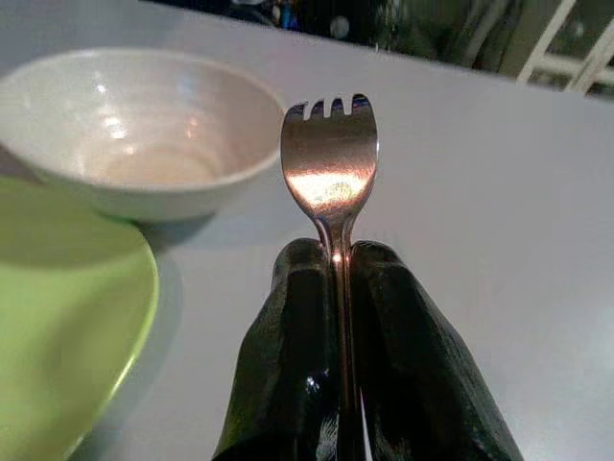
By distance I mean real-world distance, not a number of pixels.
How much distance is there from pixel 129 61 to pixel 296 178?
211 millimetres

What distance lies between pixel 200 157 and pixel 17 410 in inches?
6.56

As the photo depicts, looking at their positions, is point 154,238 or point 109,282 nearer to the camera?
point 109,282

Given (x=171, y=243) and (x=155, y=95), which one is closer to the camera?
(x=171, y=243)

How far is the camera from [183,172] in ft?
0.831

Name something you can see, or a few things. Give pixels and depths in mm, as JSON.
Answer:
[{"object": "shiny metal fork", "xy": [331, 163], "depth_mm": 113}]

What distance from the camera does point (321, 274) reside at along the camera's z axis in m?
0.081

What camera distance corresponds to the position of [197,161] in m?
0.258

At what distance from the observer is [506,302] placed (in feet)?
0.769

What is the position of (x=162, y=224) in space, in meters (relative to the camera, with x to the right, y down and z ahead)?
(-0.083, -0.001, 0.224)

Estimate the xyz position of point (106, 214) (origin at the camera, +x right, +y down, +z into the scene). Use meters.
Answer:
(-0.105, -0.006, 0.205)

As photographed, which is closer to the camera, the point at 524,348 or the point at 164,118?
the point at 524,348

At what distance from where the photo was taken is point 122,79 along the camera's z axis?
0.855ft

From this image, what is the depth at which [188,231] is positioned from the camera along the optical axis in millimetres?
225

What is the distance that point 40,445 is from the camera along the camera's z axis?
0.132 meters

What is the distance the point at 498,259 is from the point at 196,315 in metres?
0.196

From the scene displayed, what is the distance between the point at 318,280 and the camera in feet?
0.253
